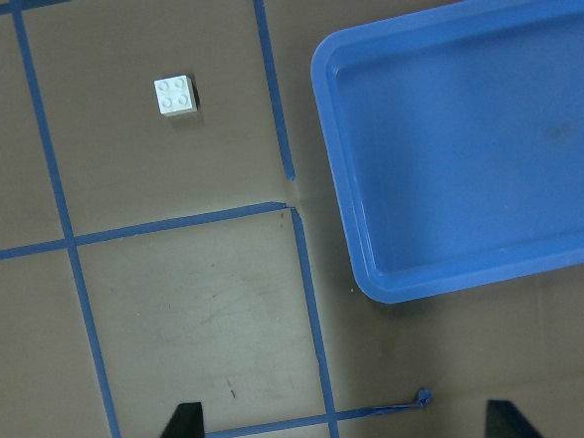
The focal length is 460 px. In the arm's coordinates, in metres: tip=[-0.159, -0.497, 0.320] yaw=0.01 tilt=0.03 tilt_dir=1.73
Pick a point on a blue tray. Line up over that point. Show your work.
Blue tray: pixel (473, 116)
Going straight down, the gripper lands at: (326, 269)
Gap right in the image ≈ 0.151 m
Gap up in the image ≈ 0.153 m
Image right, in the arm's axes = (cos(yaw), sin(yaw)) = (cos(0.01), sin(0.01)) = (1.000, 0.010)
Image up, in the arm's axes = (-sin(yaw), cos(yaw)) = (-0.010, 1.000)
Move = gap right × image right + gap up × image up = 0.151 × (1.000, 0.010) + 0.153 × (-0.010, 1.000) = (0.149, 0.155) m
Goal = tip + move = (-0.159, -0.497) + (0.149, 0.155) = (-0.010, -0.342) m
Distance to move = √(0.149² + 0.155²) = 0.215 m
Already lined up (within 0.02 m)? 0.215 ≥ 0.02, so no
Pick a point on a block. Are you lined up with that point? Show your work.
Block: pixel (174, 92)
Going straight down, the gripper lands at: (326, 269)
Gap right in the image ≈ -0.145 m
Gap up in the image ≈ 0.181 m
Image right, in the arm's axes = (cos(yaw), sin(yaw)) = (cos(0.01), sin(0.01)) = (1.000, 0.010)
Image up, in the arm's axes = (-sin(yaw), cos(yaw)) = (-0.010, 1.000)
Move = gap right × image right + gap up × image up = -0.145 × (1.000, 0.010) + 0.181 × (-0.010, 1.000) = (-0.147, 0.180) m
Goal = tip + move = (-0.159, -0.497) + (-0.147, 0.180) = (-0.306, -0.317) m
Distance to move = √((-0.147)² + 0.180²) = 0.232 m
Lined up (within 0.02 m)? 0.232 ≥ 0.02, so no
